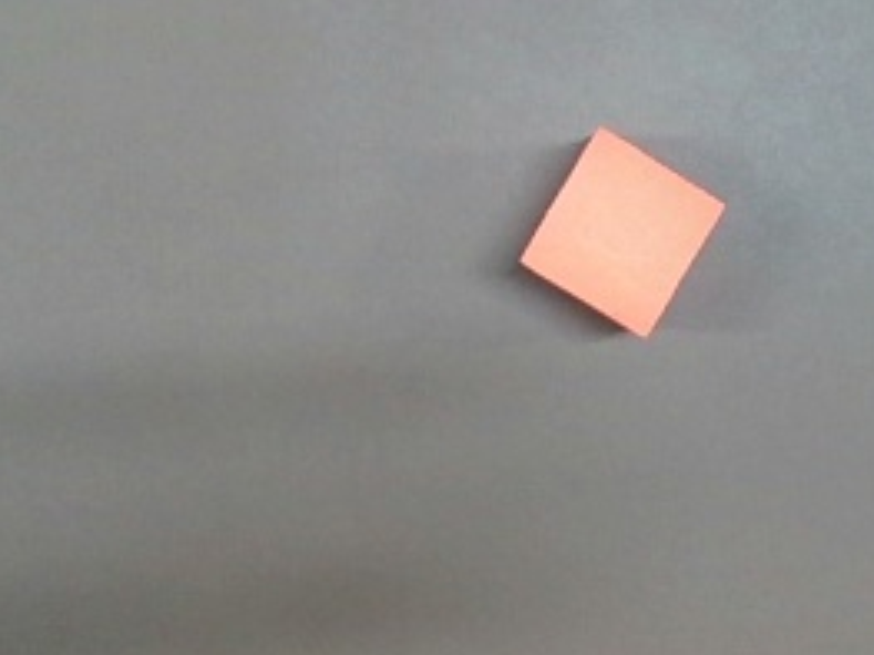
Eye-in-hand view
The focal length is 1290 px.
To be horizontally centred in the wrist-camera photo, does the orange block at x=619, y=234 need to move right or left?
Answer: left
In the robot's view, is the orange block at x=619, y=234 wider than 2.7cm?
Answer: yes
